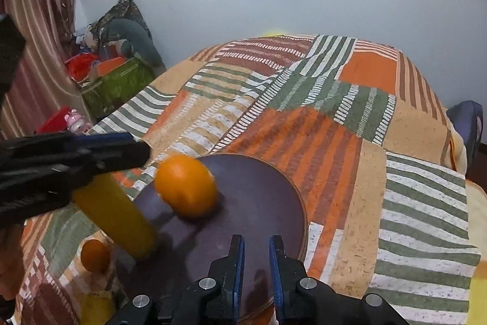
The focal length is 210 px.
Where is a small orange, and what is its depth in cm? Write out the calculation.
Location: (184, 182)
Edge pixels: (163, 162), (211, 210)
Size in pixels = sqrt((211 - 163)^2 + (210 - 162)^2) = 68 px
True size: about 6.1 cm
Depth = focal length * true size / size in pixels = 210 * 6.1 / 68 = 18.8 cm
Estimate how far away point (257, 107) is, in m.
0.32
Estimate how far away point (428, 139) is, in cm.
26.3
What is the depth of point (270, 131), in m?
0.28
